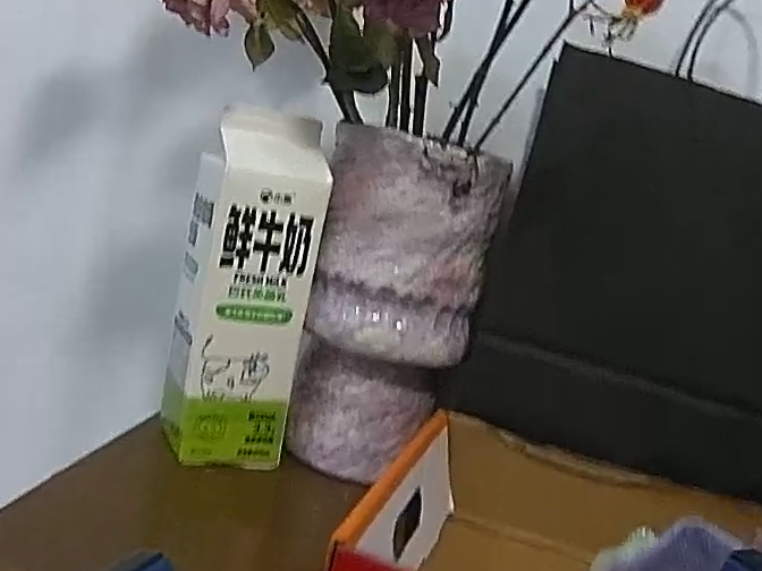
Operator: Width across the vase @ (411, 215), please.
Robot: 10.7 centimetres
Operator: Check the length of the vase @ (411, 215).
Robot: 23.7 centimetres
Operator: What's the as-the-crow-flies distance from the vase @ (411, 215) to the milk carton @ (267, 185)?
Robot: 9.3 centimetres
